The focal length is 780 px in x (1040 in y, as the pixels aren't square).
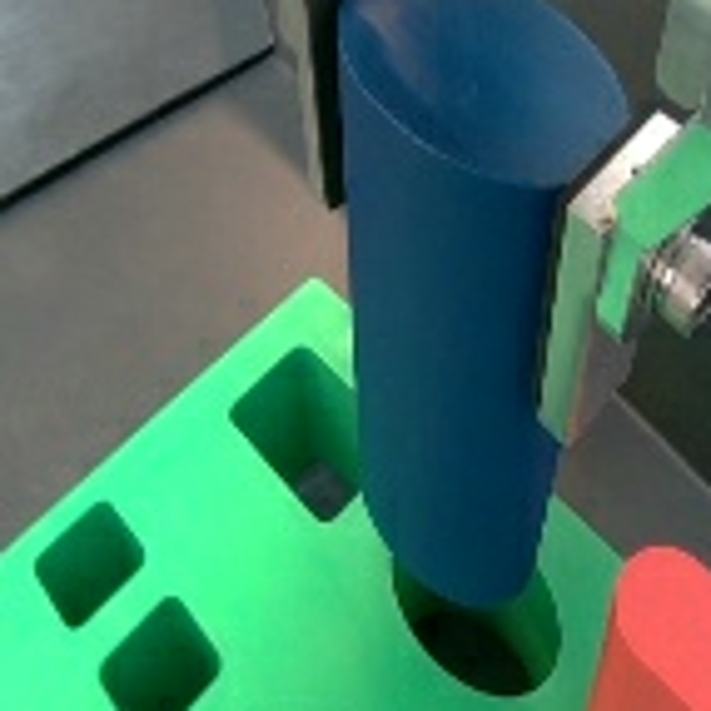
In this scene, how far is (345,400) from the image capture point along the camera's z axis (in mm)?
279

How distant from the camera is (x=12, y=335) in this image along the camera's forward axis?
37.2cm

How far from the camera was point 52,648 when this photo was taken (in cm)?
22.9

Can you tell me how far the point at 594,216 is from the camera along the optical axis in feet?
0.380

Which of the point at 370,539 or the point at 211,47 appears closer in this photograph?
the point at 370,539

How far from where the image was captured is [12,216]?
420 mm

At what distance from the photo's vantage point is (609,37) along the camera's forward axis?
28.5 centimetres

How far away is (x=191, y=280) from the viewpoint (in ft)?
1.244

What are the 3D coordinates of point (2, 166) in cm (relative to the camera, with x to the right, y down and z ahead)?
(-18.0, -7.2, 41.9)

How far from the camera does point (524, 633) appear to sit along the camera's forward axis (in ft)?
0.809

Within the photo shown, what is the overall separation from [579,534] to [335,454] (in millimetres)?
108

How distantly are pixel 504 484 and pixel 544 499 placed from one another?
2.0 cm

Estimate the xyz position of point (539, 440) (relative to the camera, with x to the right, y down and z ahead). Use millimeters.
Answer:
(39, 14, 163)

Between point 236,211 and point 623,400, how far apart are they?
205 millimetres

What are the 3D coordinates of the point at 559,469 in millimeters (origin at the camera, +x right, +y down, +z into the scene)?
(81, 34, 300)

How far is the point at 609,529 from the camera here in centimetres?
28.4

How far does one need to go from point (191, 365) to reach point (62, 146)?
143mm

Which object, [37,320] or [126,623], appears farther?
[37,320]

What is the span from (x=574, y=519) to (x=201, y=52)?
0.321m

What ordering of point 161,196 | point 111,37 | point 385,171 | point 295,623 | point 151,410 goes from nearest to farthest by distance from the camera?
point 385,171
point 295,623
point 151,410
point 161,196
point 111,37

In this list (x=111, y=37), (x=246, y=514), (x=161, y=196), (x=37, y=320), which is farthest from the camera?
(x=111, y=37)

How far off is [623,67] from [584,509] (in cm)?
12.5

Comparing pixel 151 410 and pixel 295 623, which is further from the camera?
pixel 151 410
